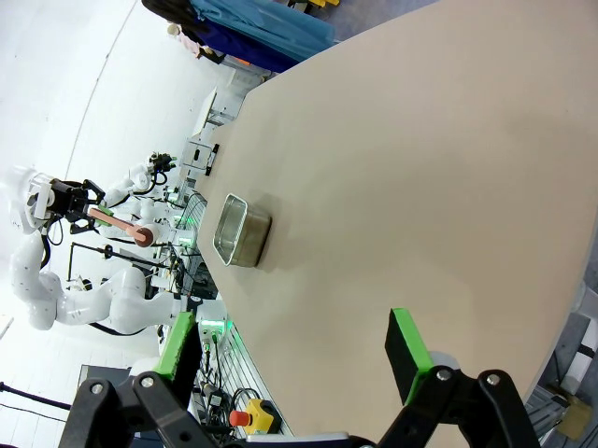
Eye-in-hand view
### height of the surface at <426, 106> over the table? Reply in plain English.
Measured up from the table, the surface at <426, 106> is at 0.0 in.

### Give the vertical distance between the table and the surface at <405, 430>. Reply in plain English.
Relative to the table, the height of the surface at <405, 430> is 6.7 in.

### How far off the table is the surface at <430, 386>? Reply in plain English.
The surface at <430, 386> is 6.1 in above the table.

